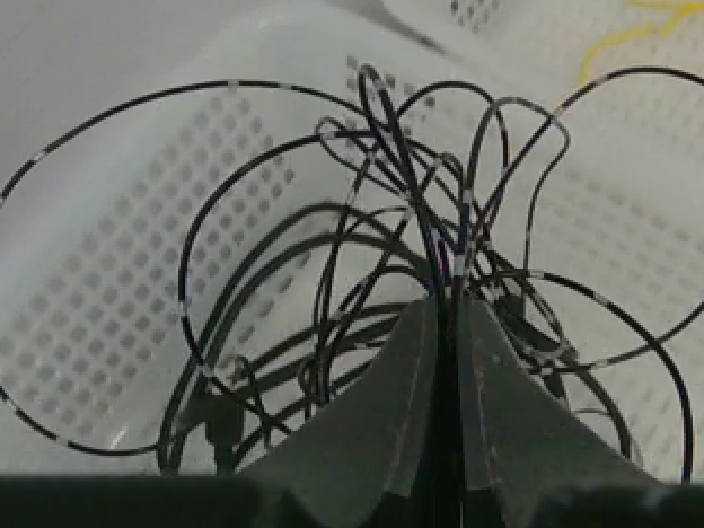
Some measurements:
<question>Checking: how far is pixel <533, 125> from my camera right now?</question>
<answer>37.6 cm.</answer>
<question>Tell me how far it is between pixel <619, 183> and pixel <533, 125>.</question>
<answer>4.5 cm.</answer>
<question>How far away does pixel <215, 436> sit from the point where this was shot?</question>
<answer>39.6 cm.</answer>
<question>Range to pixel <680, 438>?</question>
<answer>39.9 cm.</answer>
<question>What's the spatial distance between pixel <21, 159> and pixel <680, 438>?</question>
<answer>30.5 cm.</answer>
